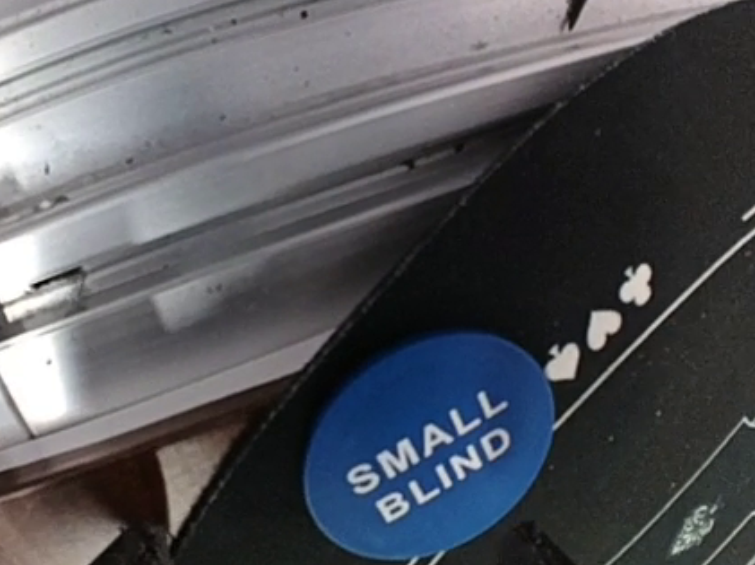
the blue disc left/right of gripper: Right.
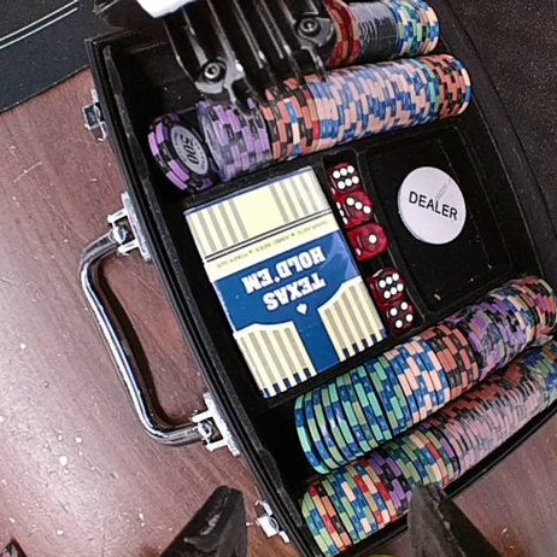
the black case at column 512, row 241 left/right of gripper: Right.
